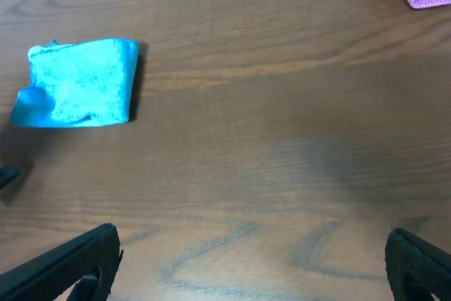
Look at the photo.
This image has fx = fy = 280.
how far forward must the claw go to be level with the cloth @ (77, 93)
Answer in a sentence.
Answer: It's 11.2 in.
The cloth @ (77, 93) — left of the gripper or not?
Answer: yep
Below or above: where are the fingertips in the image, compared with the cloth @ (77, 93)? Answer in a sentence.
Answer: In the image, the fingertips are below the cloth @ (77, 93).
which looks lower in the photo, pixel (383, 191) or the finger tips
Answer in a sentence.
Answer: The finger tips are lower in the photo.
